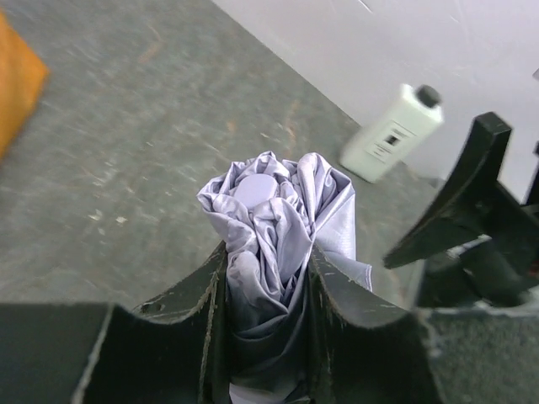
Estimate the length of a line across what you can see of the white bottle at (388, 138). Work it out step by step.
Real size ≈ 17.9 cm
Opposite edges: (356, 173), (434, 90)
Size in pixels = √((434 - 356)² + (173 - 90)²) = 114 px
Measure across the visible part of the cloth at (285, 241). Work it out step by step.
Real size ≈ 7.8 cm
Opposite edges: (270, 152), (305, 359)
Size in pixels = √((305 - 270)² + (359 - 152)²) = 210 px
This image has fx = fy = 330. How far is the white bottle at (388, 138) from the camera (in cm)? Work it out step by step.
Distance from the camera = focal length · real size / size in pixels = 330 · 17.9 / 114 = 51.8 cm
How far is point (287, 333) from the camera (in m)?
0.104
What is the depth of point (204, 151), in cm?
45.7
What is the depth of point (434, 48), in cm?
58.8
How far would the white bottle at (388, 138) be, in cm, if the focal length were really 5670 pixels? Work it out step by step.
Distance from the camera = focal length · real size / size in pixels = 5670 · 17.9 / 114 = 890.3 cm
